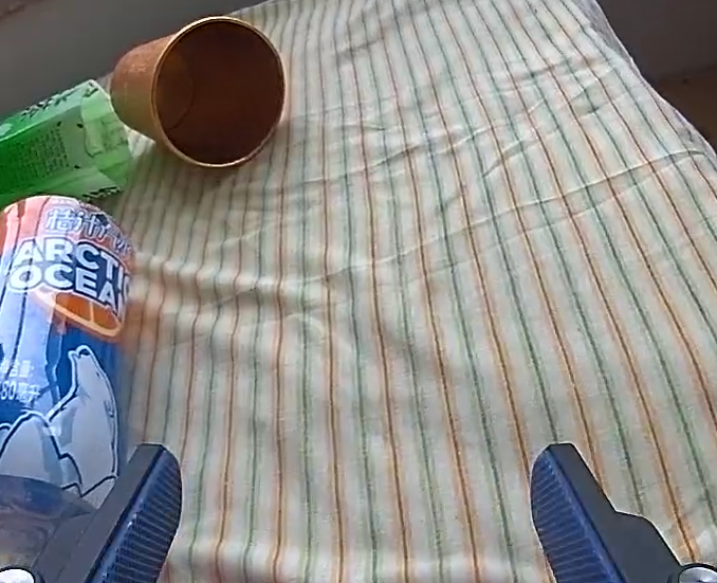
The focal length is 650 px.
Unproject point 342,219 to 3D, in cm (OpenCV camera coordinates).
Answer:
(-0.6, -2.8, 25.5)

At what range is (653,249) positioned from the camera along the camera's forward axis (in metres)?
0.203

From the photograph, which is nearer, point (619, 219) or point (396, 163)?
point (619, 219)

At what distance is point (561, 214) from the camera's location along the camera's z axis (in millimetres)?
225

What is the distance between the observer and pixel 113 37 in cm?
52.6

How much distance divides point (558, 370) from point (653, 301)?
0.040 m

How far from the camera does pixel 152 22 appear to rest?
52.3 centimetres

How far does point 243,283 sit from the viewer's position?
0.800 feet

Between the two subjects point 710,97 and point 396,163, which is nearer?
point 396,163

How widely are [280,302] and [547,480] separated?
14.4 centimetres

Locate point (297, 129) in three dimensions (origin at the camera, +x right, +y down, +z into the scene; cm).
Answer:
(-2.9, -7.8, 30.6)

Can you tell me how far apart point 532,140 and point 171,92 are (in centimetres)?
18.9

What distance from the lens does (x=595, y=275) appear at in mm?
203

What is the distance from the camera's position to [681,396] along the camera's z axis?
16.7 centimetres

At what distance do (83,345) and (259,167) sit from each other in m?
0.136

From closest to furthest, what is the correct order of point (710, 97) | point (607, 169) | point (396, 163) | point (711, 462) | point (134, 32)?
1. point (711, 462)
2. point (607, 169)
3. point (396, 163)
4. point (134, 32)
5. point (710, 97)

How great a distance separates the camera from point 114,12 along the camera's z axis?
0.510 m

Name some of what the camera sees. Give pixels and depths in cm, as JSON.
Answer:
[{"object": "brown paper cup", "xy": [205, 92], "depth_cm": 32.7}, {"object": "striped cloth", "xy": [475, 238], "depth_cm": 22.7}]
